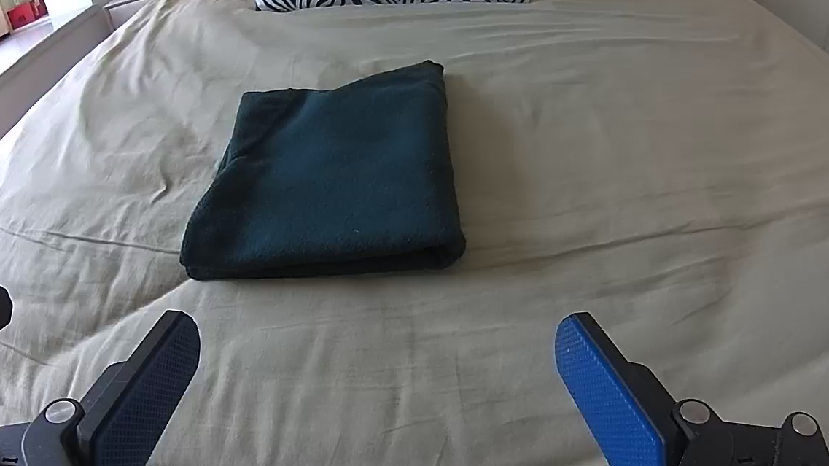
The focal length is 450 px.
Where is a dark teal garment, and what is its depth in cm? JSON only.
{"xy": [337, 181], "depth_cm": 39.7}
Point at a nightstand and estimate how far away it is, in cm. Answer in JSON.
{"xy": [119, 10], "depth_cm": 178.9}
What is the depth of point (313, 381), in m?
0.289
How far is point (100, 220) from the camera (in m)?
0.435
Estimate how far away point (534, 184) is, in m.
0.413
